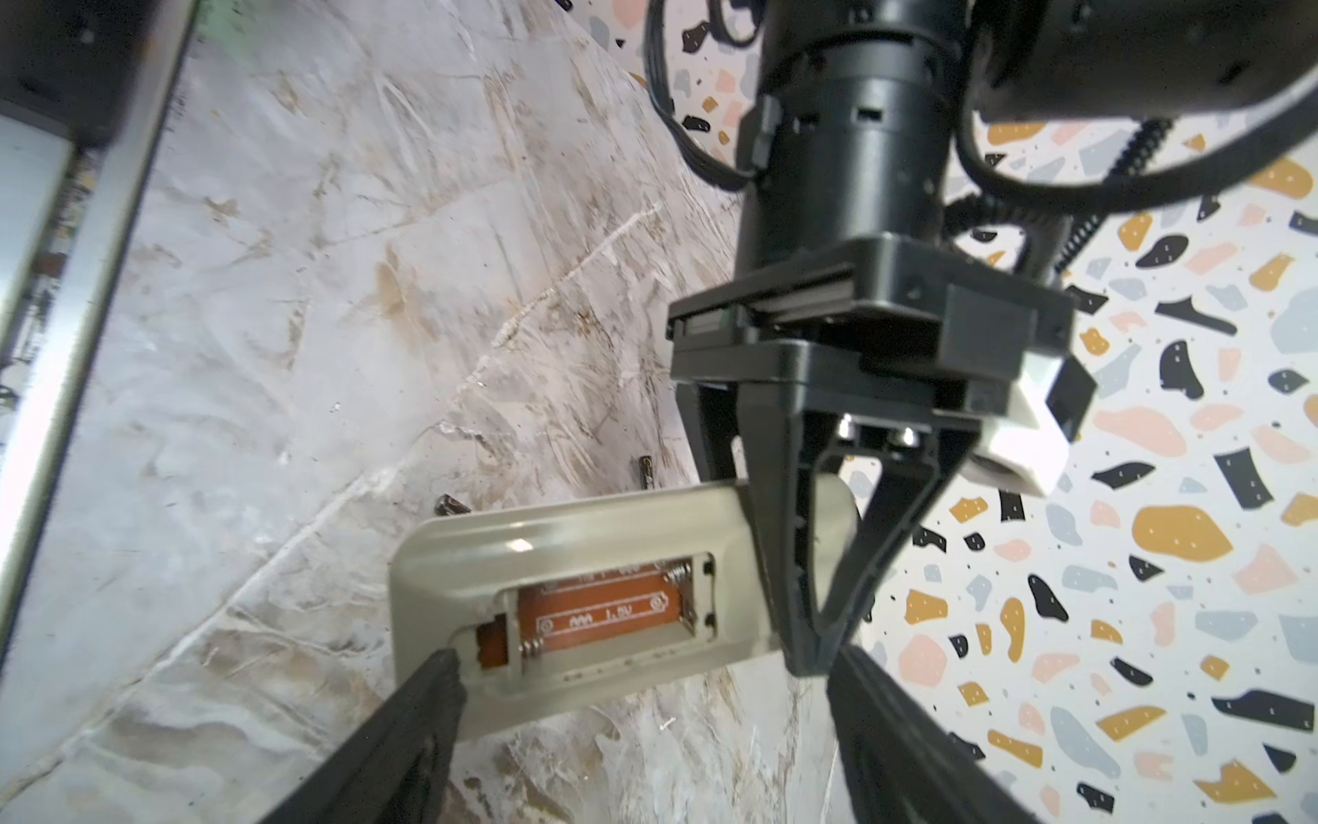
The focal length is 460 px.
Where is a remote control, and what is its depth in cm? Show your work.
Position in the image: (570, 543)
Edge pixels: (392, 640), (756, 567)
Apparent size = sqrt((756 - 392)^2 + (640 - 567)^2) = 371 px
Real size: about 8.9 cm
Depth = focal length * real size / apparent size = 460 * 8.9 / 371 = 11.0 cm
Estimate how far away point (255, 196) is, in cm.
22.9
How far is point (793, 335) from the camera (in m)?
0.122
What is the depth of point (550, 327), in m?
0.349
